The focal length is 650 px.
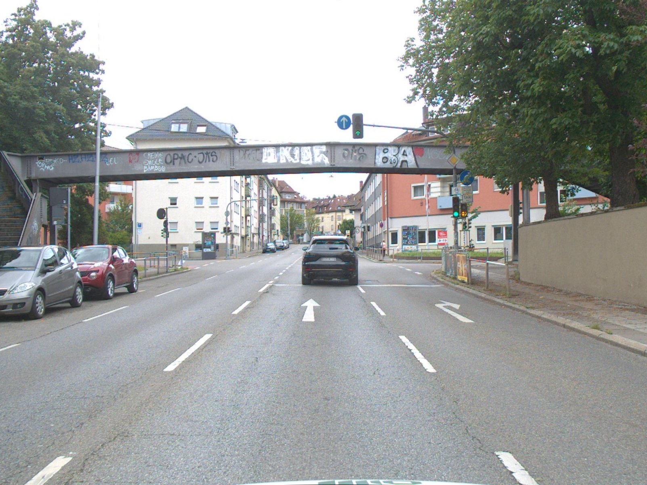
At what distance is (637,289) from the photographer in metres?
13.8

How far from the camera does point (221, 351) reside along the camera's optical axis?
9130 mm

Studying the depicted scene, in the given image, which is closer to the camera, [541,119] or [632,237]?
[632,237]

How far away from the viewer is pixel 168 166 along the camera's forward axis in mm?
32616

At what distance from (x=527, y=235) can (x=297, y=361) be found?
575 inches

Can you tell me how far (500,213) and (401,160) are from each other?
86.6 feet

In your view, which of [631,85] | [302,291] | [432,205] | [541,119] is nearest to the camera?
[631,85]

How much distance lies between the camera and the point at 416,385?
707cm

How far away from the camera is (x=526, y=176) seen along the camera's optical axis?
23.2 m

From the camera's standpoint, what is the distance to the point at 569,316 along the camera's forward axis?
41.0ft

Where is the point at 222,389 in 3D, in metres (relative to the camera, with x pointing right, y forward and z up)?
(-1.06, 6.90, -1.47)

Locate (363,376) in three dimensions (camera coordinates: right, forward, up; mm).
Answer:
(467, 7556, -1477)

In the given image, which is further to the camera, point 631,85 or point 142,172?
point 142,172

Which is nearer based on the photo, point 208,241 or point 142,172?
point 142,172

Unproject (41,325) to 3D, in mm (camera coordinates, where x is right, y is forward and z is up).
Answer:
(-5686, 13286, -1606)

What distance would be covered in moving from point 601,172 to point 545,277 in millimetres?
5160

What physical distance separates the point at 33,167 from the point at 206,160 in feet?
28.0

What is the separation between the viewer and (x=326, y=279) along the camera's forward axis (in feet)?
73.3

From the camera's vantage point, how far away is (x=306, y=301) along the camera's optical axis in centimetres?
1661

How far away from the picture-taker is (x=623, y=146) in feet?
53.4

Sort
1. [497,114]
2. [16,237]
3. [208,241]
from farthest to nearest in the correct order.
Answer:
[208,241] > [16,237] > [497,114]

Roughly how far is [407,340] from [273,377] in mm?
3306

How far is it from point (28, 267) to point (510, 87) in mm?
12352
